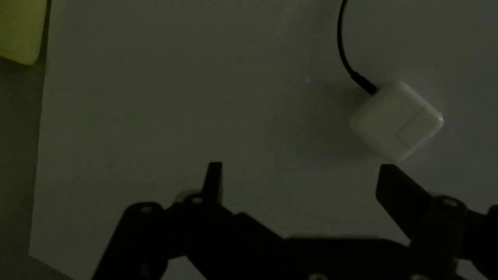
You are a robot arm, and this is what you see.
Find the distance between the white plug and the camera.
About 202mm
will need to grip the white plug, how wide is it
About 47mm
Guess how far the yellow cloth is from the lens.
About 266mm
